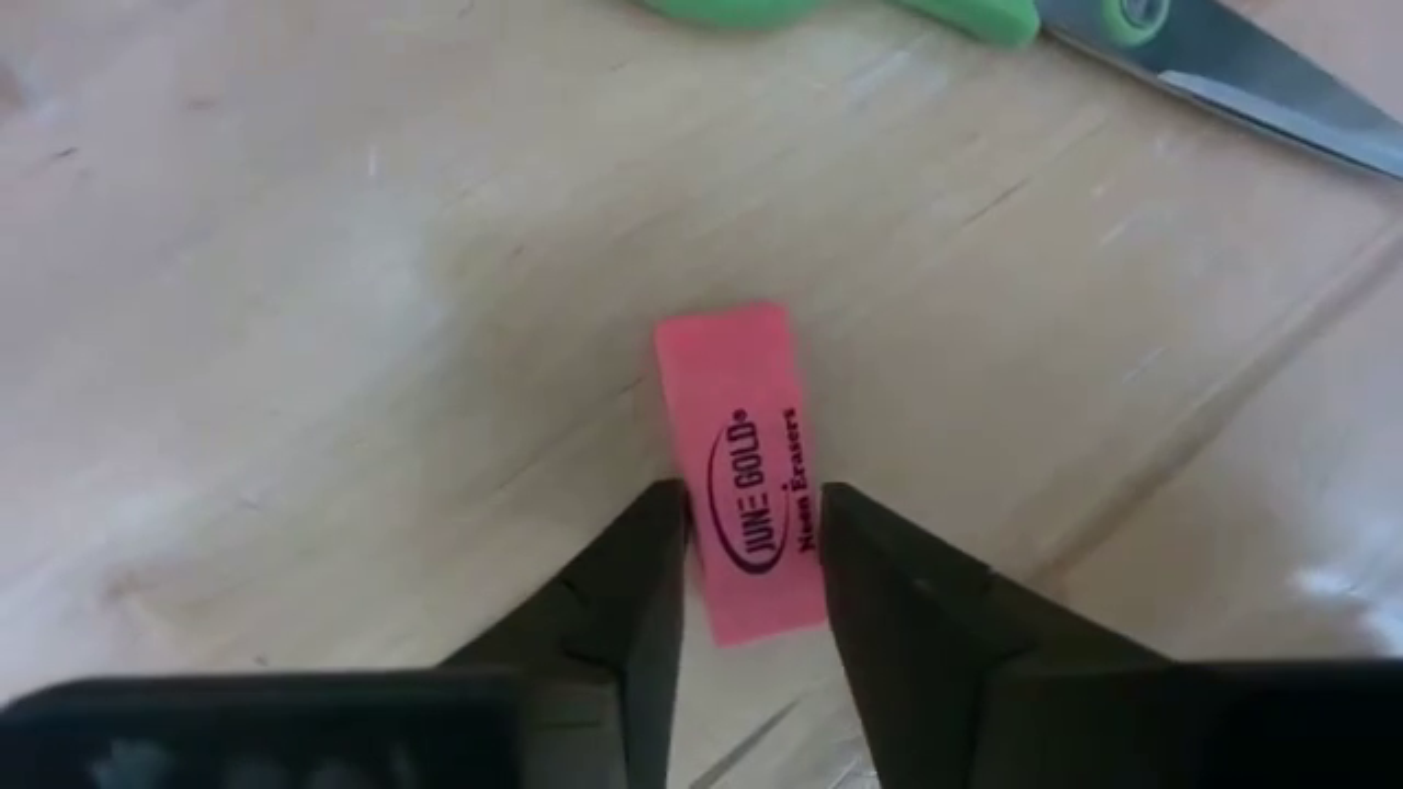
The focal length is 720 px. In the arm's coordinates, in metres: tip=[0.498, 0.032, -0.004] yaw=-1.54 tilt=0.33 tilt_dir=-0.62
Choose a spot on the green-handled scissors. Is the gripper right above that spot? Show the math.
Green-handled scissors: at (1180, 42)
Spot straight below the gripper: (764, 513)
Offset right in the image ≈ 0.063 m
Offset up in the image ≈ 0.072 m
Image right, in the arm's axes = (cos(yaw), sin(yaw)) = (cos(-1.54), sin(-1.54)) = (0.031, -1.000)
Image up, in the arm's axes = (-sin(yaw), cos(yaw)) = (1.000, 0.031)
Move = offset right × image right + offset up × image up = 0.063 × (0.031, -1.000) + 0.072 × (1.000, 0.031) = (0.074, -0.061) m
New position = tip + move = (0.498, 0.032) + (0.074, -0.061) = (0.572, -0.029) m
Distance to move = √(0.074² + (-0.061)²) = 0.096 m
Lined up (within 0.02 m)? 0.096 ≥ 0.02, so no
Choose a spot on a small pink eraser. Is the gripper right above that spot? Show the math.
Small pink eraser: at (733, 391)
Spot straight below the gripper: (764, 513)
Offset right in the image ≈ -0.007 m
Offset up in the image ≈ 0.019 m
Image right, in the arm's axes = (cos(yaw), sin(yaw)) = (cos(-1.54), sin(-1.54)) = (0.031, -1.000)
Image up, in the arm's axes = (-sin(yaw), cos(yaw)) = (1.000, 0.031)
Move = offset right × image right + offset up × image up = -0.007 × (0.031, -1.000) + 0.019 × (1.000, 0.031) = (0.019, 0.008) m
New position = tip + move = (0.498, 0.032) + (0.019, 0.008) = (0.517, 0.040) m
Distance to move = √(0.019² + 0.008²) = 0.021 m
Lined up (within 0.02 m)? 0.021 ≥ 0.02, so no
